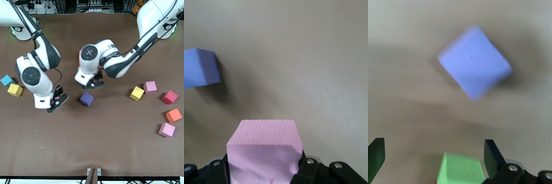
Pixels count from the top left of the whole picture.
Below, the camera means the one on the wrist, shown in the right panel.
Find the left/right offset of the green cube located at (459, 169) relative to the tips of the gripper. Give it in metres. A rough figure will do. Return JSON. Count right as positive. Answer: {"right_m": 0.03}
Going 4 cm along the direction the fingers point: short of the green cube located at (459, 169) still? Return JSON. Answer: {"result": true}
